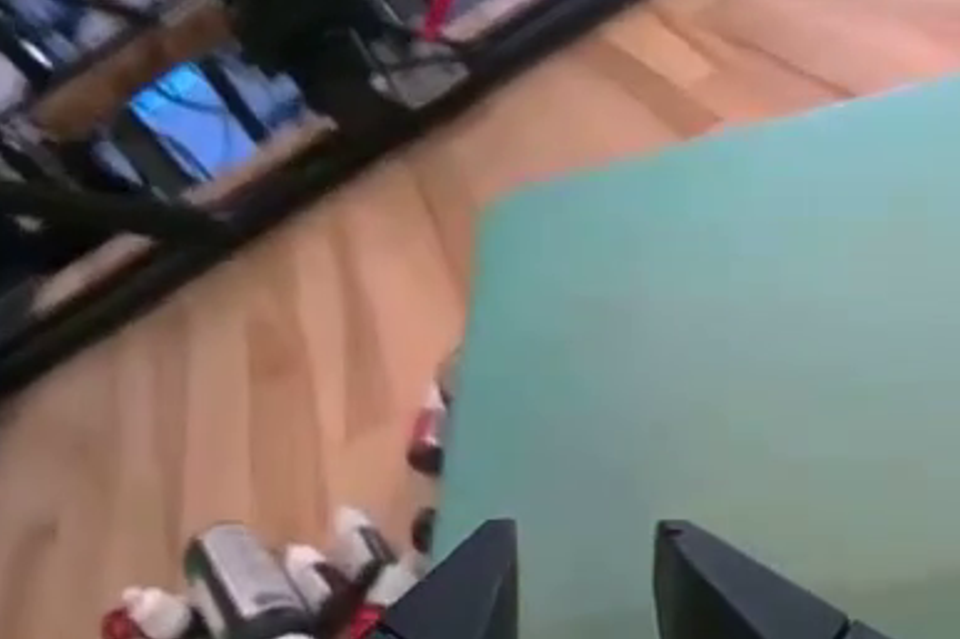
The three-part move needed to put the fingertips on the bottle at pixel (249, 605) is 12 cm to the left, 11 cm down and 17 cm forward.
